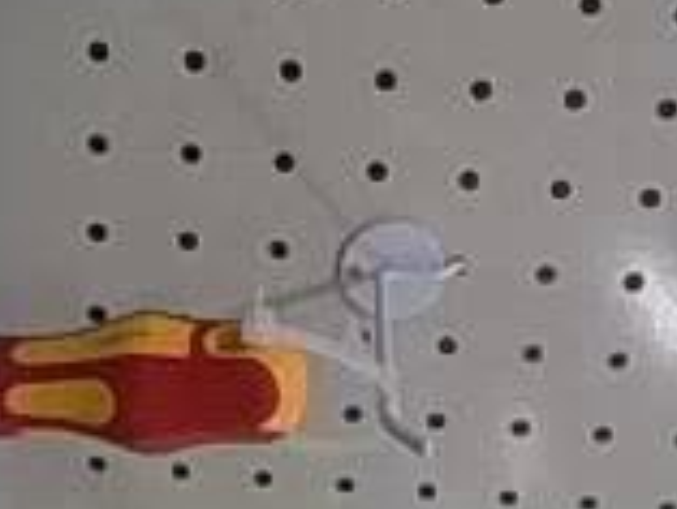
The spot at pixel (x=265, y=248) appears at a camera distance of 30.4 centimeters.
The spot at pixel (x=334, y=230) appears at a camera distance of 30.0 centimeters.
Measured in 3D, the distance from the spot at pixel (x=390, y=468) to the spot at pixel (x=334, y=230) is 9.1 centimeters.
